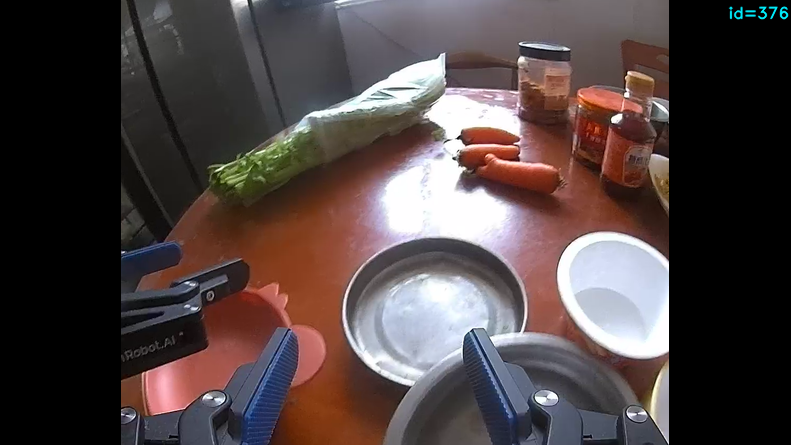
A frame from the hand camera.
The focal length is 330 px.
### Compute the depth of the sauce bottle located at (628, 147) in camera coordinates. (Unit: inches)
11.5

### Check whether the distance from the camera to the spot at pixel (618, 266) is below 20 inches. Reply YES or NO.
YES.

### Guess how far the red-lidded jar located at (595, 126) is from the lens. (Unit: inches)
14.0

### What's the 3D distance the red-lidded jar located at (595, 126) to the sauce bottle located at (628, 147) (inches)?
3.0

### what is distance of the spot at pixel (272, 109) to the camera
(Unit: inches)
36.3

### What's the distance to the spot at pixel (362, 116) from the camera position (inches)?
17.3

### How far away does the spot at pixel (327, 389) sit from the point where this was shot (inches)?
8.2

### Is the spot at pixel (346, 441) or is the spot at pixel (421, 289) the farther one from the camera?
spot at pixel (421, 289)

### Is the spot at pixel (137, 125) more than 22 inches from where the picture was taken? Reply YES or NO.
YES.

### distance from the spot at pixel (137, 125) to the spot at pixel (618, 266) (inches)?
65.2

